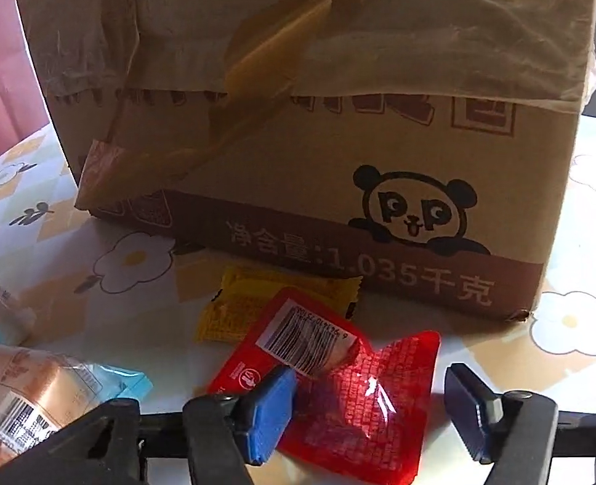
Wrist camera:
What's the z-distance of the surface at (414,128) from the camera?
147 mm
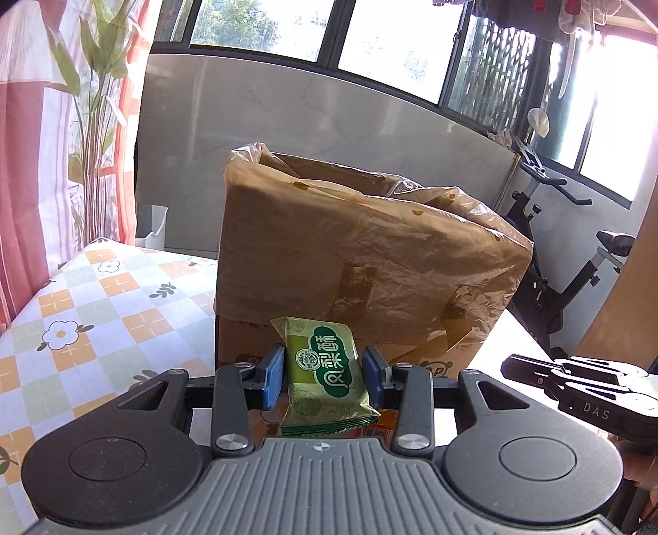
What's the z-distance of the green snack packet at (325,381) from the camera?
133 mm
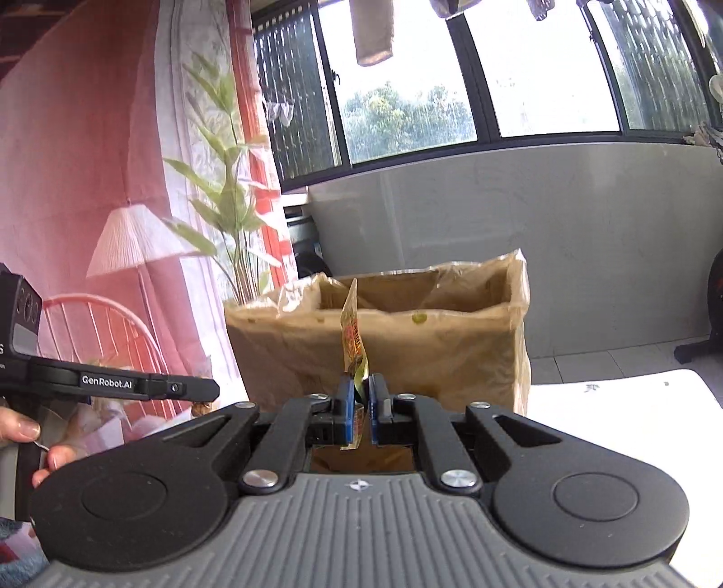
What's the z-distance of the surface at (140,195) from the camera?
559 mm
